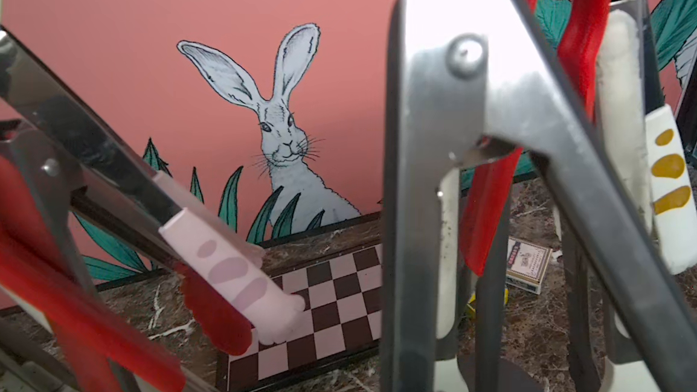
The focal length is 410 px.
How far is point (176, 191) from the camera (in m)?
0.182
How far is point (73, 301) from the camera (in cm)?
12.9
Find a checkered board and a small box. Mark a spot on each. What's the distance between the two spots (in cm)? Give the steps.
Checkered board: pixel (320, 309), depth ≈ 48.9 cm
Small box: pixel (526, 266), depth ≈ 51.5 cm
Offset across the image ≈ 26.0 cm
Depth offset = 51.5 − 48.9 = 2.6 cm
Total distance = √(offset across the image² + depth offset²) = √(26.0² + 2.6²) = 26.1 cm
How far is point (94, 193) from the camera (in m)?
0.158
